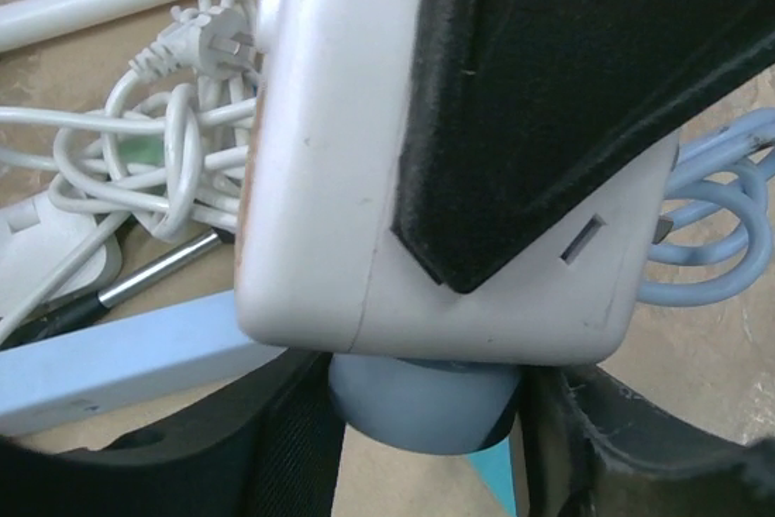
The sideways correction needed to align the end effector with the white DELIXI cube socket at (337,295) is 8 mm to the left.
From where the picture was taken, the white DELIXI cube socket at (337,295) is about 74 mm away.
